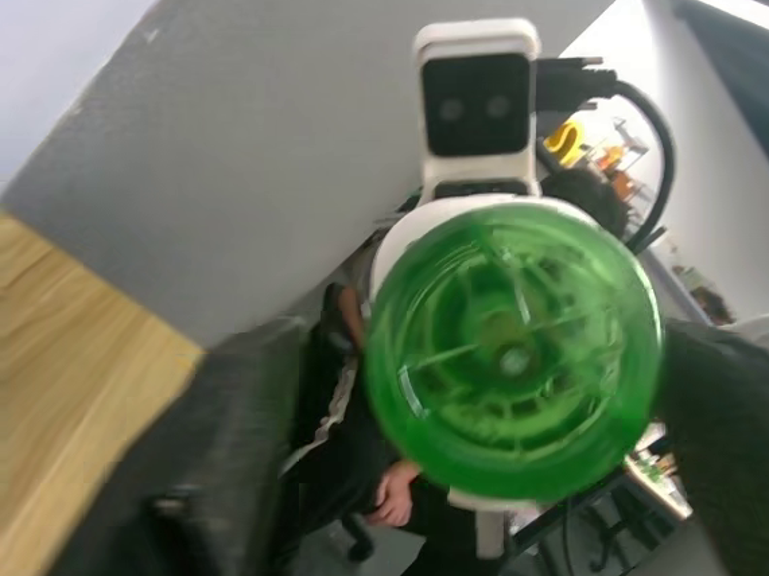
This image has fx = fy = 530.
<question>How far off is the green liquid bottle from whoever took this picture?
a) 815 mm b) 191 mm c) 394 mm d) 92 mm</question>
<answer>d</answer>
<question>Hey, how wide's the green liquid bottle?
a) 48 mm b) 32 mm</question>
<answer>a</answer>
